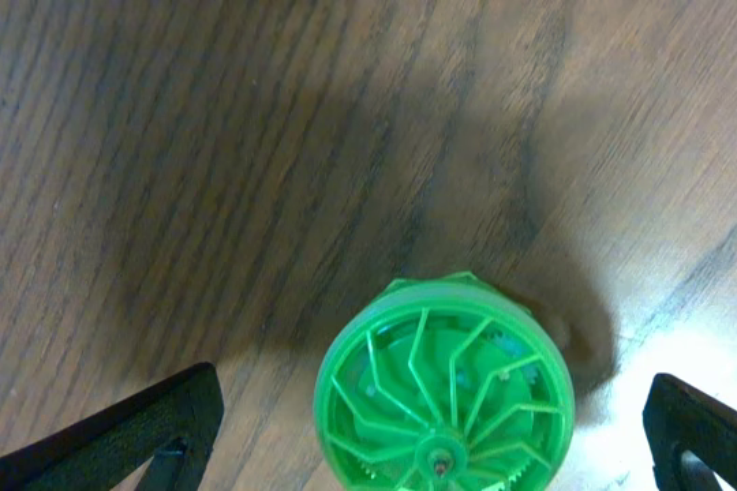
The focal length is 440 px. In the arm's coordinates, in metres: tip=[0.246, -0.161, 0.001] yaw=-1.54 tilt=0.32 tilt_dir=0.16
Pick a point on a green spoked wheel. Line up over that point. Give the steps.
Green spoked wheel: at (445, 396)
Going straight down, the gripper lands at: (429, 406)
Gap right in the image ~ 0.003 m
Gap up in the image ~ 0.009 m
Image right, in the arm's axes = (cos(yaw), sin(yaw)) = (cos(-1.54), sin(-1.54)) = (0.031, -1.000)
Image up, in the arm's axes = (-sin(yaw), cos(yaw)) = (1.000, 0.031)
Move = gap right * image right + gap up * image up = 0.003 * (0.031, -1.000) + 0.009 * (1.000, 0.031) = (0.009, -0.003) m
Target = tip + move = (0.246, -0.161) + (0.009, -0.003) = (0.255, -0.164) m
Distance to move = sqrt(0.009**2 + (-0.003)**2) = 0.009 m
Lined up before the move (within 0.02 m)? 0.009 < 0.02, so yes
